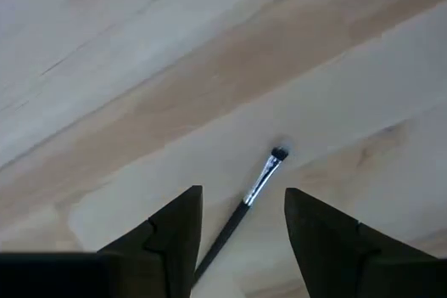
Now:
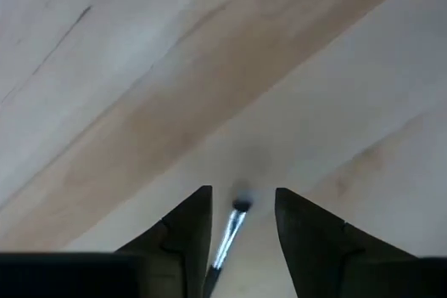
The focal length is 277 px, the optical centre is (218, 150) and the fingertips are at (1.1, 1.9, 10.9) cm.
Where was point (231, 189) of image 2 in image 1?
[270, 141]
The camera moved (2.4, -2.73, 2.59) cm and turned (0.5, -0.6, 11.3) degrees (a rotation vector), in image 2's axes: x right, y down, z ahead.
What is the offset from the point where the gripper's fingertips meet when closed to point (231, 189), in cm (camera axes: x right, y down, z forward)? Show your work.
In image 1: (270, 141)
Lens distortion: small
Corrected for the turn = (270, 141) rotated by (-0.5, 0.6, -11.3) degrees = (270, 133)
Parallax in y = 133 - 189 = -56 px
Pixels from centre = 133 - 150 = -17 px
Depth = (focal length * move down - pixels from centre * move ahead) / parallax = (277 * (-2.73) - (-17) * 2.59) / (-56) = (-756.21 - (-44.03)) / (-56) = -712.18 / (-56) = 12.7 cm
Right of the camera = (x - centre x) * depth / focal length = (231 - 218) * 12.7 / 277 = 0.6 cm
Down from the camera = (y - centre y) * depth / focal length = (189 - 150) * 12.7 / 277 = 1.8 cm
Offset = (right, down, depth) - fingertips = (0.6, 1.8, 12.7) - (1.1, 1.9, 10.9) = (-0.5, -0.1, 1.8) cm
Would closing now pinch that exact spot? no
